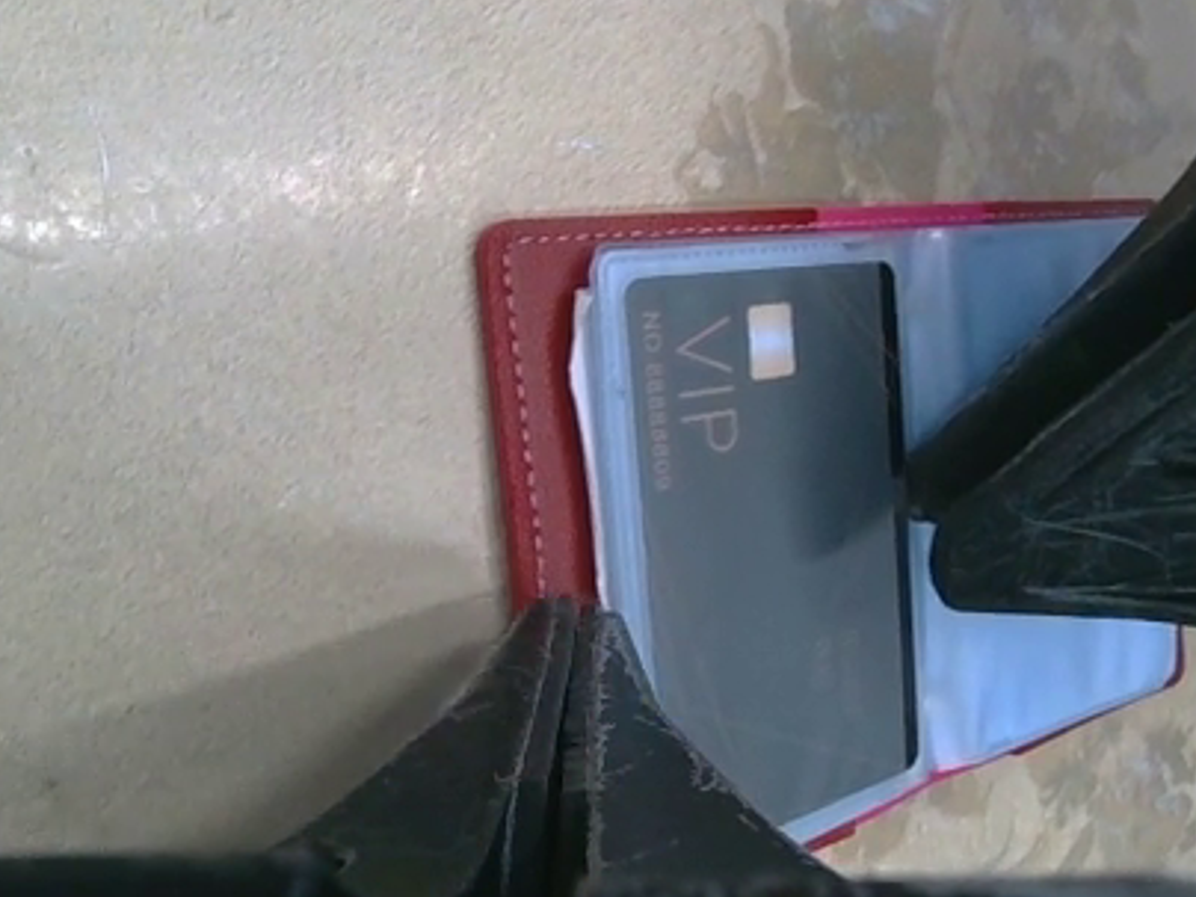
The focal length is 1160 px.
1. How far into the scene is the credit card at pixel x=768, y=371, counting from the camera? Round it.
17 cm
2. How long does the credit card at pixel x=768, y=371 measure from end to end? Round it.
9 cm
